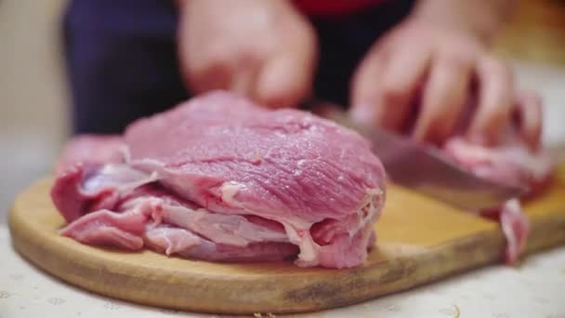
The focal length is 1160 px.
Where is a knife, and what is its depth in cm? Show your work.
Pixel: (423, 165)
Endpoints: (302, 104), (501, 205)
Size in pixels = sqrt((501 - 302)^2 + (205 - 104)^2) = 223 px
Real size: about 13.0 cm
Distance = focal length * real size / size in pixels = 1160 * 13.0 / 223 = 67.6 cm
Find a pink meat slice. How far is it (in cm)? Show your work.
Pixel: (227, 187)
Endpoints: (57, 181), (383, 190)
Size in pixels = sqrt((383 - 57)^2 + (190 - 181)^2) = 326 px
Real size: about 15.9 cm
Distance = focal length * real size / size in pixels = 1160 * 15.9 / 326 = 56.6 cm
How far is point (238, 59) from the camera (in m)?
0.715
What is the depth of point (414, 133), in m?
0.718
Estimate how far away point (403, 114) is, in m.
0.725
